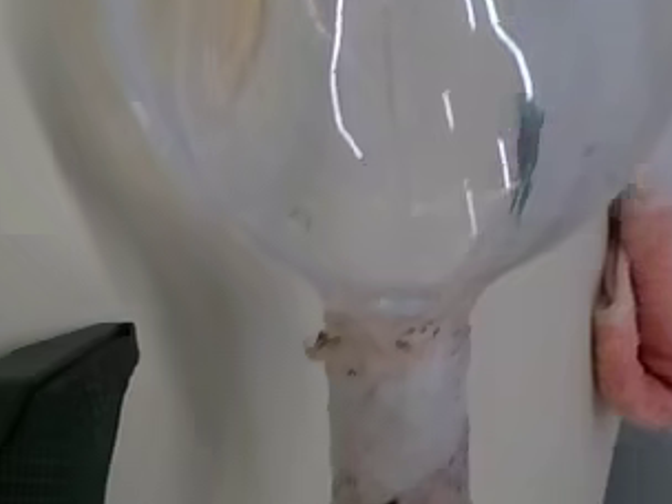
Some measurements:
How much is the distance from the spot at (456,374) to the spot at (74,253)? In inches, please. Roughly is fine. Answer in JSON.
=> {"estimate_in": 2}
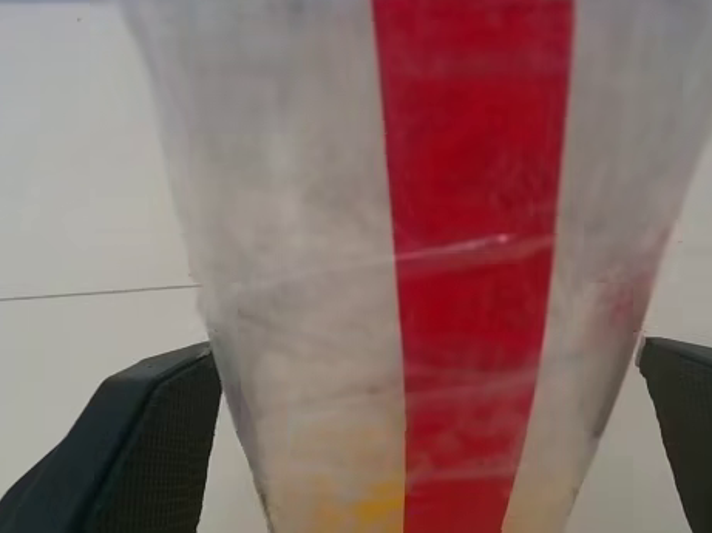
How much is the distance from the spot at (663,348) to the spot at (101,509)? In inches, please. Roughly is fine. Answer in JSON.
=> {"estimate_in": 3}
